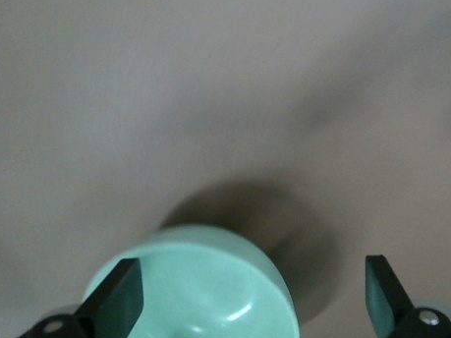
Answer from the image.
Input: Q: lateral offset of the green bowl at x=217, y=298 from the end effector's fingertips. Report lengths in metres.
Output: left 0.032
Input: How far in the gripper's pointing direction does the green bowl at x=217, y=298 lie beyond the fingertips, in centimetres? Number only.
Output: 9.1
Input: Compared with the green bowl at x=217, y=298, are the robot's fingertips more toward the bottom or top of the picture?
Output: top
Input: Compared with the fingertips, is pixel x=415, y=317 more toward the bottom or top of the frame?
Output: bottom
